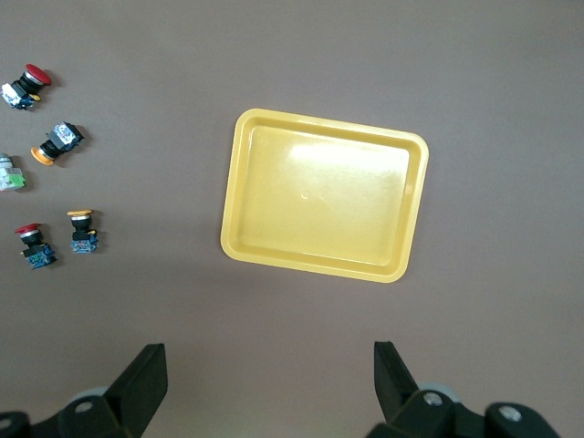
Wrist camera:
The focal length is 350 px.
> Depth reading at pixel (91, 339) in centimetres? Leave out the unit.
67.6
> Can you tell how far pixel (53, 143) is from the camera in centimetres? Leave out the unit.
60.8
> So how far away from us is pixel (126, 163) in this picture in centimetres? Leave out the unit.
63.7
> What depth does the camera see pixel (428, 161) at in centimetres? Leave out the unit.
62.4
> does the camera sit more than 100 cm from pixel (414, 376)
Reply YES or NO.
NO
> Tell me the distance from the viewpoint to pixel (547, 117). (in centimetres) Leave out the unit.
61.0
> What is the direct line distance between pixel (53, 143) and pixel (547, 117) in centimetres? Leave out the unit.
86.1
